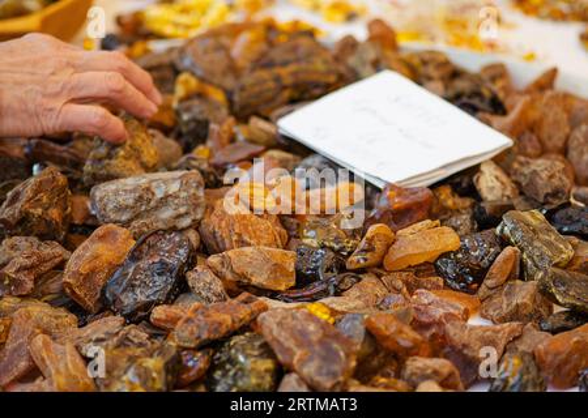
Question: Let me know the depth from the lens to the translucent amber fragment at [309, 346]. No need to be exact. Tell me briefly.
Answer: 57 cm.

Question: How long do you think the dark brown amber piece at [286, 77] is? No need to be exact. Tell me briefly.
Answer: My estimate is 8 cm.

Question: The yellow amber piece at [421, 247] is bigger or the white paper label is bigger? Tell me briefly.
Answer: The white paper label.

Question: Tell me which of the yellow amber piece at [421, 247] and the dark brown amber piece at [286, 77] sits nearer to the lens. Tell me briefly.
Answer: The yellow amber piece, it seems.

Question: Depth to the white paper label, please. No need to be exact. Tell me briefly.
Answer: I'd say 77 cm.

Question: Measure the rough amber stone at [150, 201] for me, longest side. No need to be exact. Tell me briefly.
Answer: Somewhere around 6 cm.

